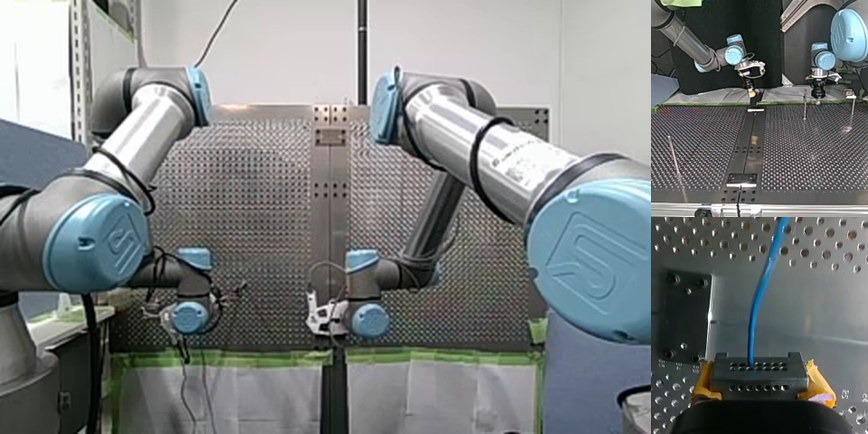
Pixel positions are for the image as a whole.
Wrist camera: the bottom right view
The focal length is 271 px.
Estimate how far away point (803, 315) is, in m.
0.27
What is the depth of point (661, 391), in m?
0.31
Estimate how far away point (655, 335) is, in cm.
30.1
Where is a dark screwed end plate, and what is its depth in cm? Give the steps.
Position in the image: (682, 315)
Opposite edges: (680, 362), (687, 271)
Apparent size = √((687 − 680)² + (362 − 271)²) = 91 px
Real size ≈ 9.6 cm
Depth = focal length × real size ÷ apparent size = 271 × 9.6 ÷ 91 = 28.6 cm
